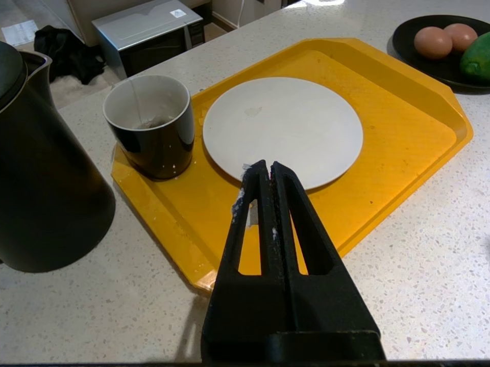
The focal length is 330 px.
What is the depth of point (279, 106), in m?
0.464
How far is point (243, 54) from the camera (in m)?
0.558
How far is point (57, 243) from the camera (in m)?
0.320
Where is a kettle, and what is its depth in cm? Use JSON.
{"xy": [9, 184], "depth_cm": 25.3}
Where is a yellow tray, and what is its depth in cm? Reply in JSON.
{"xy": [418, 131], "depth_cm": 44.6}
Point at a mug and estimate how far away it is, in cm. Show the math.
Pixel: (148, 106)
Endpoints: (143, 76), (157, 179)
Apparent size = √((157 - 143)² + (179 - 76)²) = 104 px
Actual size ≈ 11.6 cm
Depth = focal length × actual size / apparent size = 330 × 11.6 / 104 = 36.8 cm
